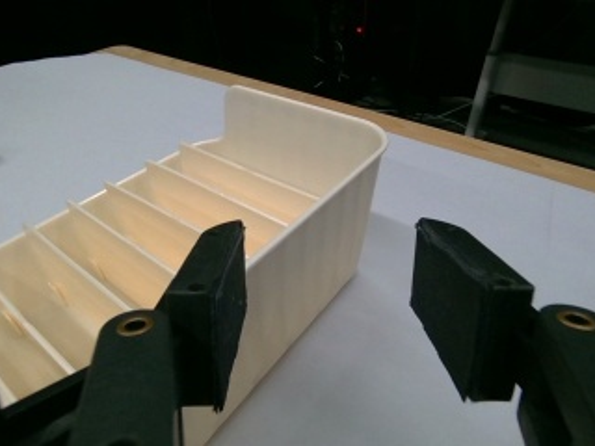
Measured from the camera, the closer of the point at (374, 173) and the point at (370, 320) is the point at (374, 173).
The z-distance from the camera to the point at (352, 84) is 2.076 metres.
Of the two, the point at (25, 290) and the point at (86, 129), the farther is the point at (86, 129).
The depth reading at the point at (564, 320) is 0.065 metres.
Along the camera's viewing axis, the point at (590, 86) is 1.362 metres out.
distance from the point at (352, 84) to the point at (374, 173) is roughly 2.017 metres
